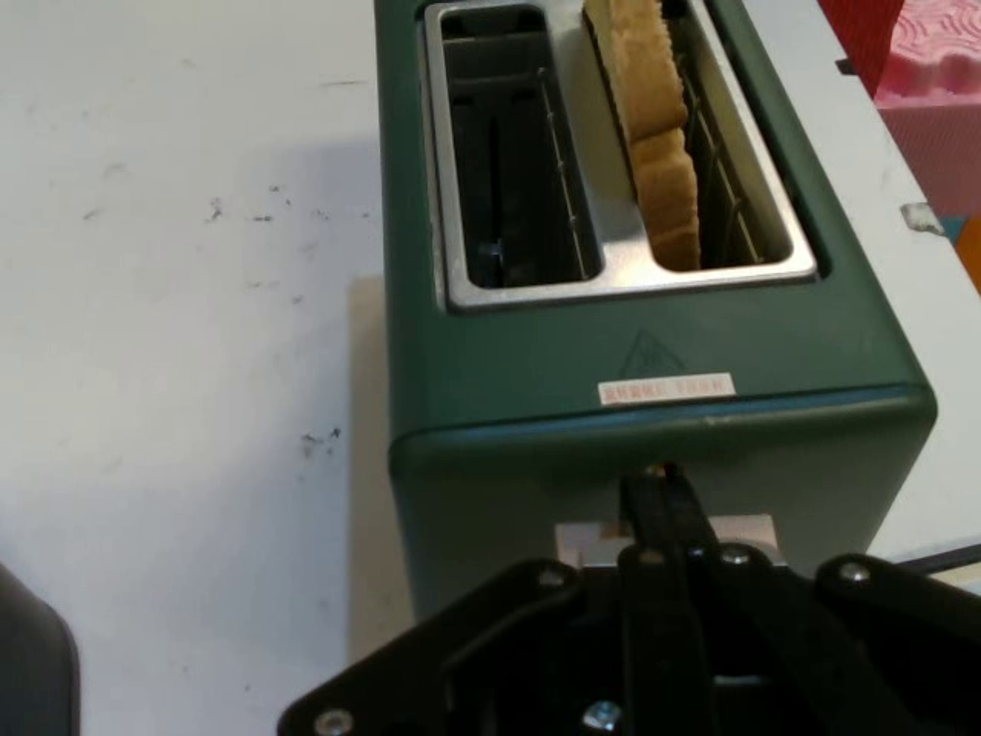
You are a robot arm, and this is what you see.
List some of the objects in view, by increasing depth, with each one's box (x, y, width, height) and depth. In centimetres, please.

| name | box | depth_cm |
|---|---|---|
| green toaster | [376, 0, 561, 615] | 21.9 |
| bread slice | [584, 0, 116, 271] | 22.8 |
| dark gray plastic object | [0, 566, 78, 170] | 31.6 |
| pink box | [875, 0, 106, 216] | 93.0 |
| red object | [877, 98, 104, 120] | 96.4 |

